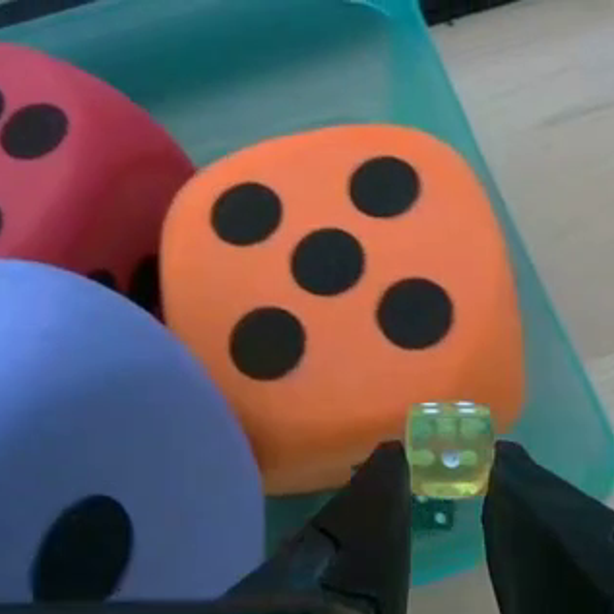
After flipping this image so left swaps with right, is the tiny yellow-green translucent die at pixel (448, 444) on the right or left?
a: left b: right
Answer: a: left
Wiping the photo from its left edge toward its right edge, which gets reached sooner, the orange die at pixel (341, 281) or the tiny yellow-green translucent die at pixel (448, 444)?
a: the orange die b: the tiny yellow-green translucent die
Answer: a: the orange die
